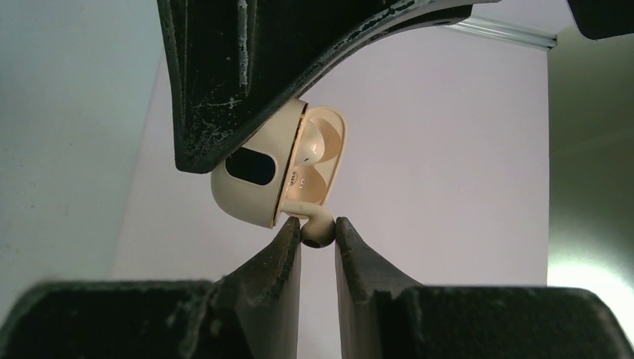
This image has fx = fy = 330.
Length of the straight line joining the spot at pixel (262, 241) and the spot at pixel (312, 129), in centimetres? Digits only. 59.2
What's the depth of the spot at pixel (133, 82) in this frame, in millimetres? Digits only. 616
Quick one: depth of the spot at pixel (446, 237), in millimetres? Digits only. 745
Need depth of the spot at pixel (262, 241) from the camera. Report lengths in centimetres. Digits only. 69.1
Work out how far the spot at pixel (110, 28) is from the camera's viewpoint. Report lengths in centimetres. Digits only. 51.3
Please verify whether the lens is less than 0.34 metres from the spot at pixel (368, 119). no
